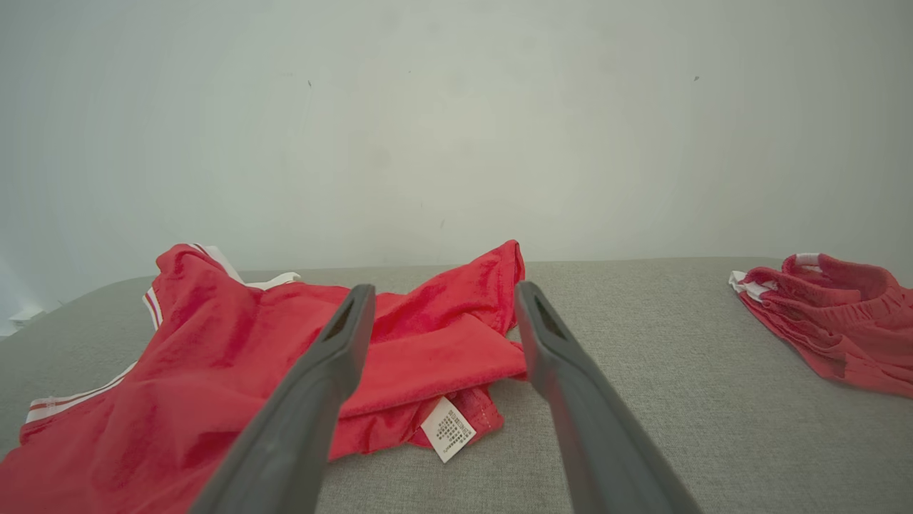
Width of the care label please. (in inches) Just the number. 1.1
How far apart are the red garment seen at x=125, y=447 and the care label seen at x=448, y=429 in real space, point to point in inches? Just the number. 7.8
